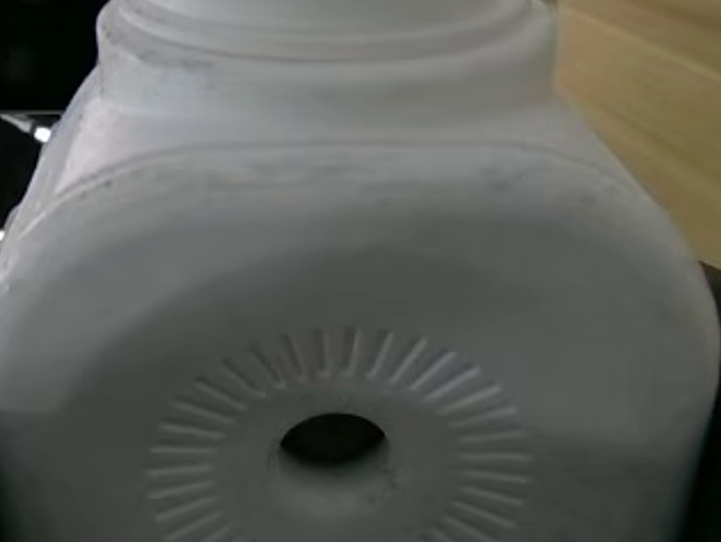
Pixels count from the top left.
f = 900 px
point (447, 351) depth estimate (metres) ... 0.07
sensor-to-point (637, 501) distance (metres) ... 0.08
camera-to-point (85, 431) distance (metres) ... 0.07
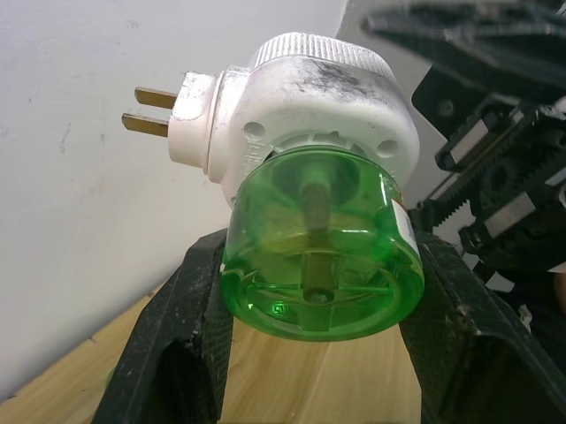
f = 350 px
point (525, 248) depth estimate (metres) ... 0.11
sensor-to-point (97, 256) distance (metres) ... 0.30
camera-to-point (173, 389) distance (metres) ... 0.06
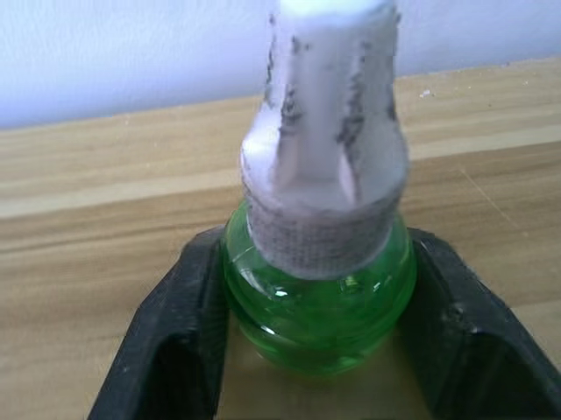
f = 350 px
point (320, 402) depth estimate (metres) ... 0.08
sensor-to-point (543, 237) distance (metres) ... 0.10
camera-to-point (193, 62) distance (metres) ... 0.18
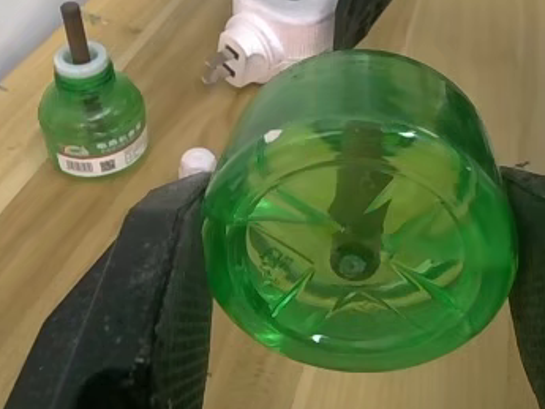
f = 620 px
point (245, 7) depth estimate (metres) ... 0.31
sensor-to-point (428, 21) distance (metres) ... 0.35
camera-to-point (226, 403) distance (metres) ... 0.20
